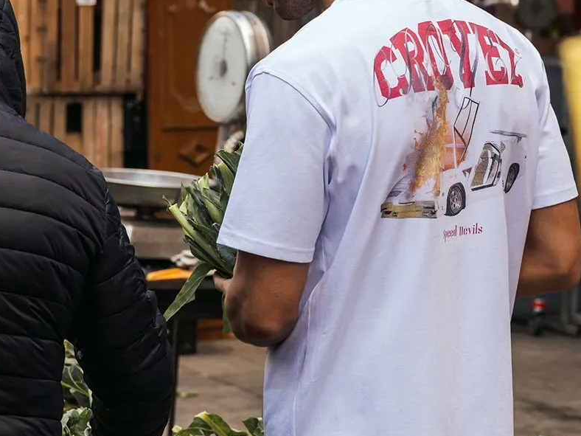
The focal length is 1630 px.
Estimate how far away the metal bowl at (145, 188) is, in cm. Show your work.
Endpoints: (103, 169), (200, 175)
Actual size ~ 31.6 cm
Apparent size = sqrt((200 - 103)**2 + (175 - 169)**2) = 97 px
Distance from the camera = focal length * actual size / apparent size = 1630 * 31.6 / 97 = 531.0 cm
